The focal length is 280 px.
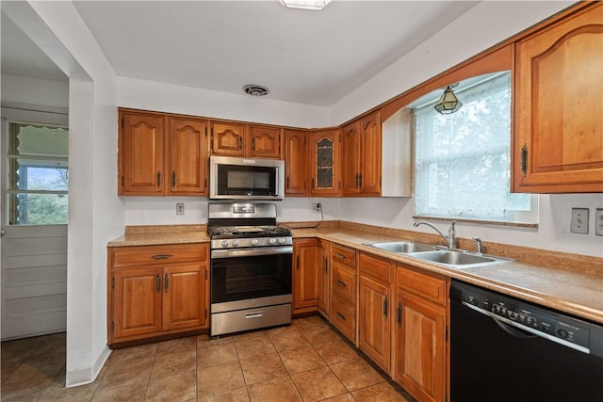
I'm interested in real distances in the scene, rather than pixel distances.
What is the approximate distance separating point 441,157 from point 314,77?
141 centimetres

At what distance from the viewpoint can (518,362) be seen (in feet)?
3.80

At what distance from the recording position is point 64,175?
8.94 ft

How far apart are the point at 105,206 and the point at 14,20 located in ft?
4.24

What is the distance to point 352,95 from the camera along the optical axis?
3055 mm

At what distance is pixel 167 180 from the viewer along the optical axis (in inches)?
109

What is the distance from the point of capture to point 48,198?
2664mm

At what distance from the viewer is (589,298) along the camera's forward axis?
1013mm

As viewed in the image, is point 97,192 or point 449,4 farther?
point 97,192

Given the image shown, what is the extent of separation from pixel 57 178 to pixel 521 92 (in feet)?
12.2

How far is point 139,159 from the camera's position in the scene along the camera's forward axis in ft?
8.80

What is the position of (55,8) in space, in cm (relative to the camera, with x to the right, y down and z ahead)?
(-132, -103, 149)

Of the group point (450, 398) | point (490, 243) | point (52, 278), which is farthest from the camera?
point (52, 278)

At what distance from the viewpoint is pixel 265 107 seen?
10.8ft

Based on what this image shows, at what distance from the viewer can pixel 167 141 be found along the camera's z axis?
9.10ft

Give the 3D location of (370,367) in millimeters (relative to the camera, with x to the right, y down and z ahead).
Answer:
(522, 1257, 2092)

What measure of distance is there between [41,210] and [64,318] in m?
1.06

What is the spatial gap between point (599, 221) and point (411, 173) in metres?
1.38

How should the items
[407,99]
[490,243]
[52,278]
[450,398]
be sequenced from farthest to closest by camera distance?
[52,278], [407,99], [490,243], [450,398]

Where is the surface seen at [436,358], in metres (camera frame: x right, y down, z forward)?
(0.74, 0.87, 1.53)

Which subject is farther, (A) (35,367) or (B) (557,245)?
(A) (35,367)

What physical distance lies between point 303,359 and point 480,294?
1.48 m
